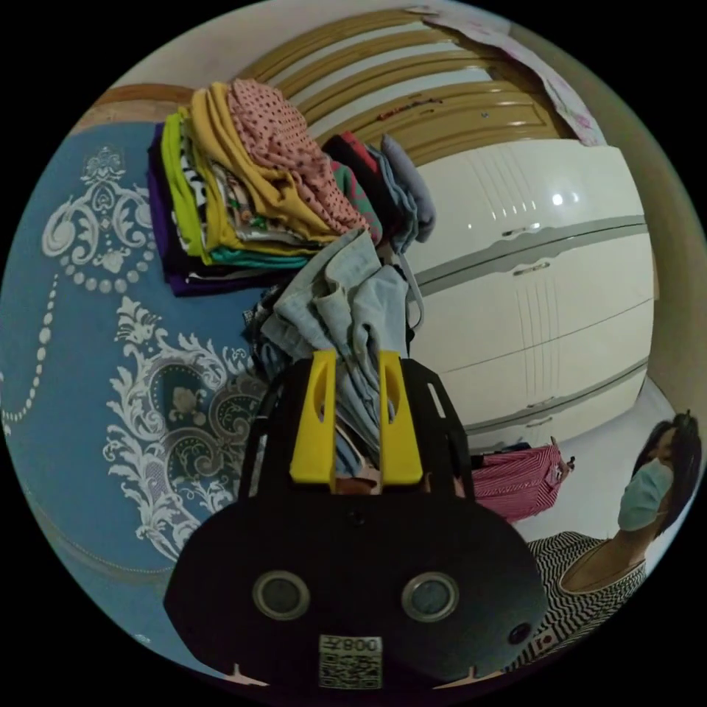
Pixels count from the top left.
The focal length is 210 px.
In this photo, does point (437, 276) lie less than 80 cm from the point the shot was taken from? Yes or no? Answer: No
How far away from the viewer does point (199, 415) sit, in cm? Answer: 28.7 cm
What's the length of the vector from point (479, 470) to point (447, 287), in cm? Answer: 136.4 cm
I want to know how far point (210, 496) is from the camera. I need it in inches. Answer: 10.0 in
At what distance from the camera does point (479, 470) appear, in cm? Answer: 131.0 cm
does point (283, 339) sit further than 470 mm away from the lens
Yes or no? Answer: No
